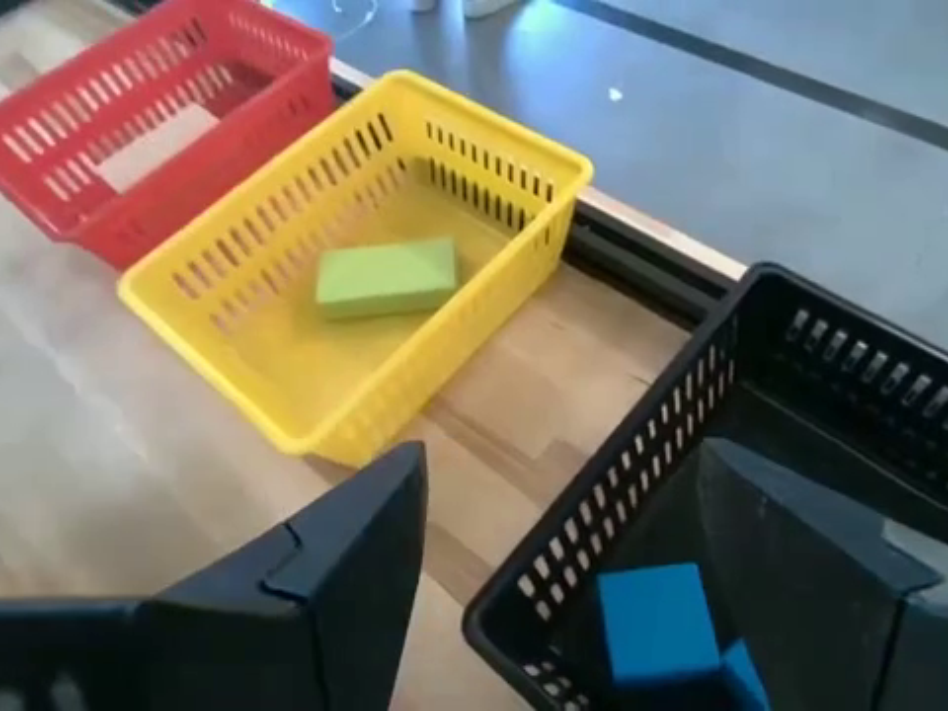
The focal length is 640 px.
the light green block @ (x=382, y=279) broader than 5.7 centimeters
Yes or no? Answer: No.
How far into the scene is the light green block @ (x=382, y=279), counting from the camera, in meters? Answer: Close to 0.276 meters.
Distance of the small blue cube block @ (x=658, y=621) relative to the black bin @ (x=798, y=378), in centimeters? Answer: Somewhere around 10.5 centimeters.
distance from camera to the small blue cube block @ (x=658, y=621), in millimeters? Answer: 183 millimeters from the camera.
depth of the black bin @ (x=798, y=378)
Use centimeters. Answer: Approximately 23.2 centimeters.
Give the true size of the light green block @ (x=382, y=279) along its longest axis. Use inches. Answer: close to 2.4 inches
